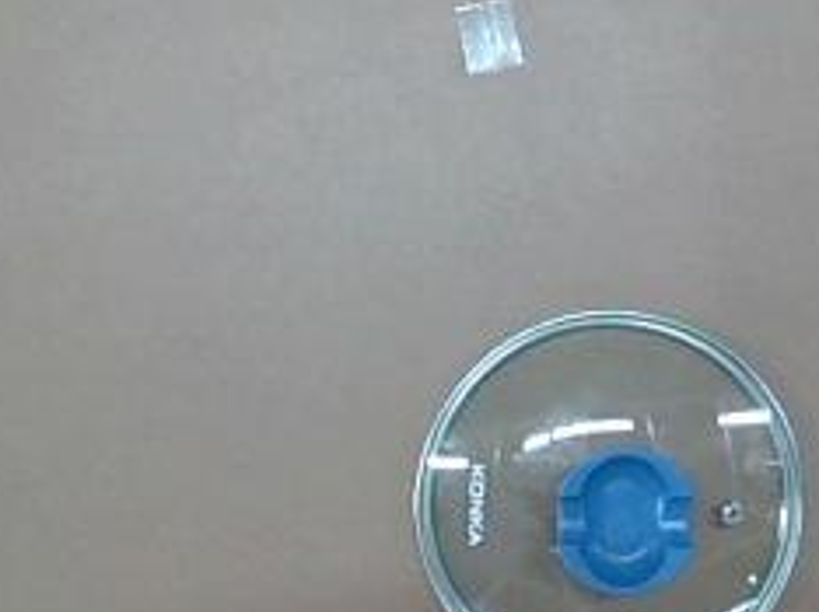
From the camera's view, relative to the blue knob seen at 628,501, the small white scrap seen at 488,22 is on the left.
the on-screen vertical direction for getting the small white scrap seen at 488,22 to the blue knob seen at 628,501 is down
